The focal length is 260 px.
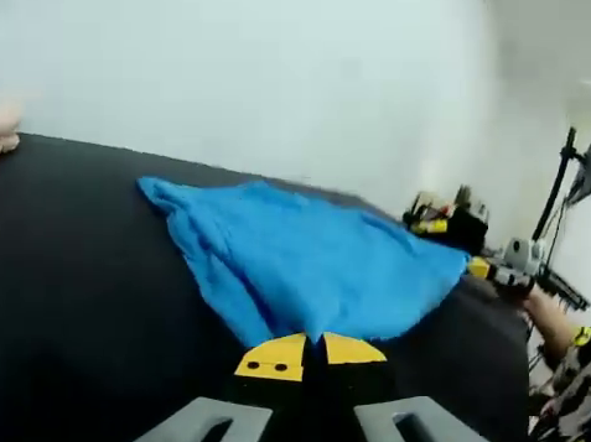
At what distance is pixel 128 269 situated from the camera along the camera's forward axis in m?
0.161

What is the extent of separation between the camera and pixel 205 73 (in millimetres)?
437

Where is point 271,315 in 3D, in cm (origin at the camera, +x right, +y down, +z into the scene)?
(-1.4, 5.4, 14.3)

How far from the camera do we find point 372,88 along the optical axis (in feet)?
2.420

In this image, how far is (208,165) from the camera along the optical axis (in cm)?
54.2

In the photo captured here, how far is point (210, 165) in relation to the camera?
547 mm

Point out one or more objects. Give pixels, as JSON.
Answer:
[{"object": "dark counter", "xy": [41, 255]}]

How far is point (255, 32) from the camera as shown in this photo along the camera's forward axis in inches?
17.55

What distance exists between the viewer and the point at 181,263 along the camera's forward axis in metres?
0.198

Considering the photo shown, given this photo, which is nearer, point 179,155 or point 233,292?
point 233,292

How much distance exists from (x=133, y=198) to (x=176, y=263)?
0.415 feet

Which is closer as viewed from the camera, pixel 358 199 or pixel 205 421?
pixel 205 421

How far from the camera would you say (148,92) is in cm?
38.8

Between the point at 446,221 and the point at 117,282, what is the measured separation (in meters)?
0.764

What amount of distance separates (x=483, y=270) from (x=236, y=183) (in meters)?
0.507

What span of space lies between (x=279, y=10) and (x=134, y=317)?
2.003 feet

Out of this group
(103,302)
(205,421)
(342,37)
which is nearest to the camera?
(205,421)

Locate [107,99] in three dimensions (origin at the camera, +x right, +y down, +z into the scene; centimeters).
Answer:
(-34.1, -21.6, 34.3)
